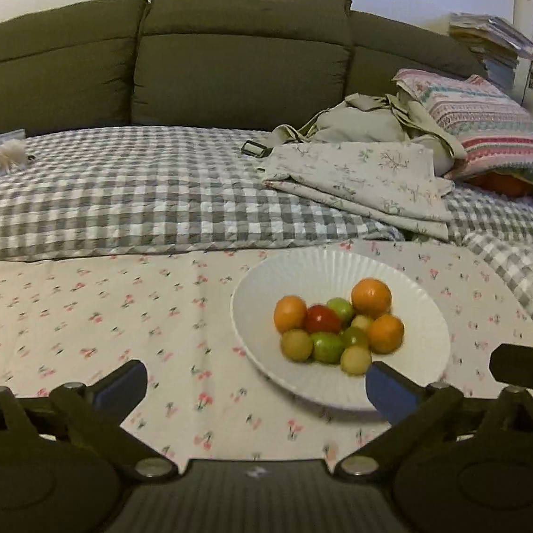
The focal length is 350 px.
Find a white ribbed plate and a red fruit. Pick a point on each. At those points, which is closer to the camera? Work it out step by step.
White ribbed plate: pixel (313, 274), depth: about 38.6 cm
Red fruit: pixel (321, 319), depth: about 32.0 cm
Depths: 32.0 < 38.6
Closer: red fruit
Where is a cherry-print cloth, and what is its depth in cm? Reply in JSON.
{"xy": [29, 327], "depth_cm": 32.3}
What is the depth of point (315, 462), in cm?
6.1
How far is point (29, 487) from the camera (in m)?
0.046
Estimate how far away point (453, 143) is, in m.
0.553
